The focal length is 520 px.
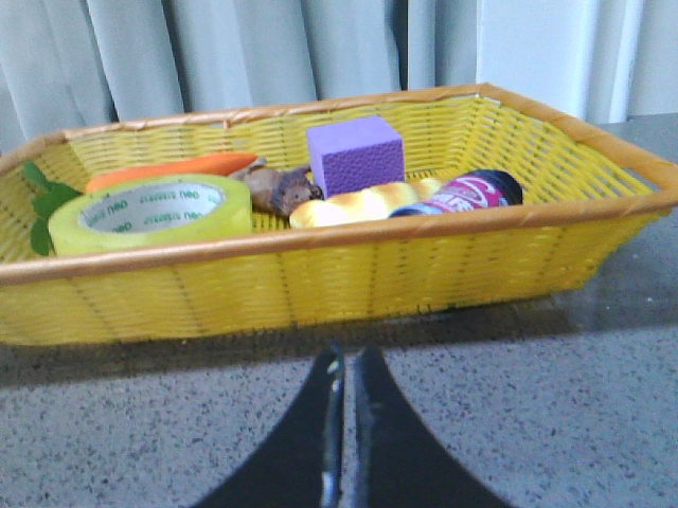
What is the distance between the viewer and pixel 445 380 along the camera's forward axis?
23.3 cm

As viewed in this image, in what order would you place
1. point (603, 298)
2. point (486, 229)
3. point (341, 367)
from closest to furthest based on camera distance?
point (341, 367)
point (486, 229)
point (603, 298)

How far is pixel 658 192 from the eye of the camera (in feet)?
0.712

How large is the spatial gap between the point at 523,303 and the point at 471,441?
10.5 cm

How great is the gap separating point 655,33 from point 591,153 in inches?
16.22

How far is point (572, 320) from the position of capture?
10.50 inches

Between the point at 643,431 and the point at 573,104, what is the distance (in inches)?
19.69

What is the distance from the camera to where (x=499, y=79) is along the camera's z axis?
615 mm

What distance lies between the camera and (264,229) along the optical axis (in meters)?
0.392

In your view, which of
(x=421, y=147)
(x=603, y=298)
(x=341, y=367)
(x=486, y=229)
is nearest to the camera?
(x=341, y=367)

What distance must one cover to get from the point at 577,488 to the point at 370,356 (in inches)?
4.78

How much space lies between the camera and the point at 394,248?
0.223 metres

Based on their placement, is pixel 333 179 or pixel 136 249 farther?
pixel 333 179

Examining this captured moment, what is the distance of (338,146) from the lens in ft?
1.178

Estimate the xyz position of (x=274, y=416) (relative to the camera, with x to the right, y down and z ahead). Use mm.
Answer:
(-29, 74, 221)

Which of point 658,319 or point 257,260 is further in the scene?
point 658,319

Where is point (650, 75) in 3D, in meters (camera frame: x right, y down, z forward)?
(0.358, -0.195, 0.609)

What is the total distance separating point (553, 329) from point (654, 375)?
4.7cm

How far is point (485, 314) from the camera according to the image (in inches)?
10.87

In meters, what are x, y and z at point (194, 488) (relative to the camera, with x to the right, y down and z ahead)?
(-0.055, 0.090, 0.192)

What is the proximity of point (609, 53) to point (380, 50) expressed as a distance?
10.06 inches

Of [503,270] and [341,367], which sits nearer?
[341,367]

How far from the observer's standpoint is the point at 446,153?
462 millimetres
